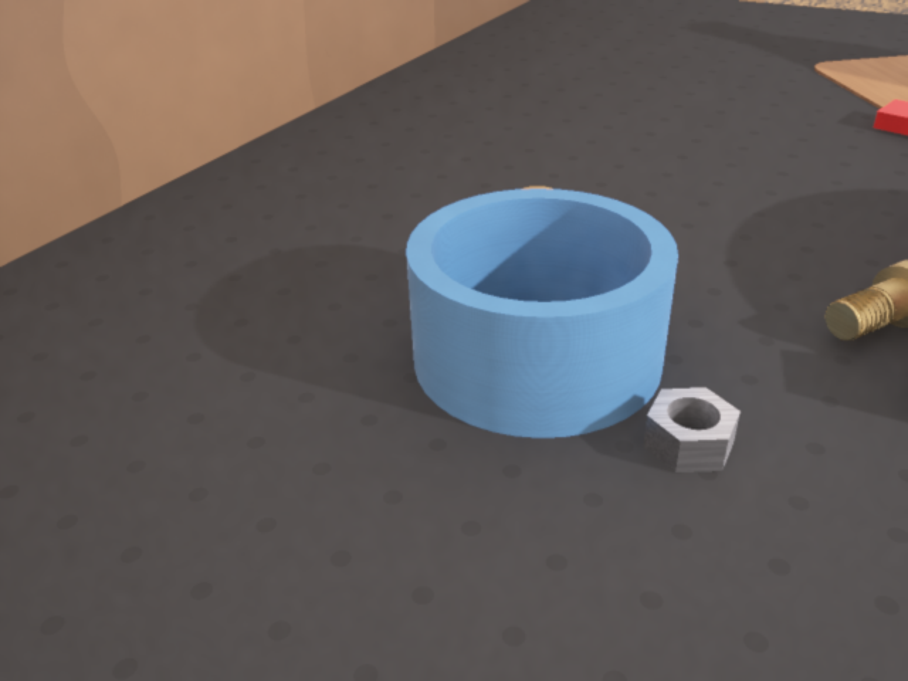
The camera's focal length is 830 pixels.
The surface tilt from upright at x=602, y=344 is 0°.
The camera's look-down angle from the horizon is 34°.
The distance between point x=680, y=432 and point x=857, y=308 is 0.10 m.
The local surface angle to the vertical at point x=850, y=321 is 1°.
